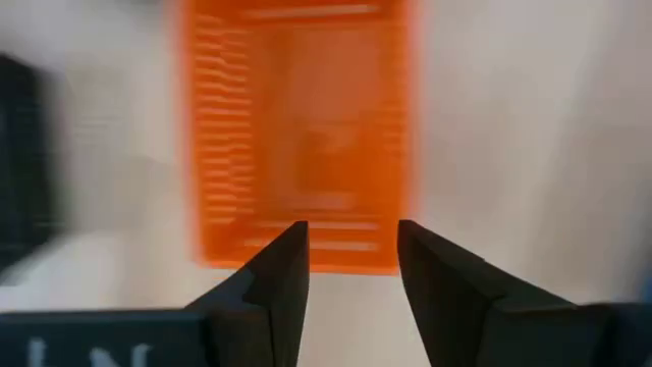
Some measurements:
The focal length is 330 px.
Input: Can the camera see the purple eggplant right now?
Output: no
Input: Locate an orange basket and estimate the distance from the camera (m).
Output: (301, 144), 0.21m
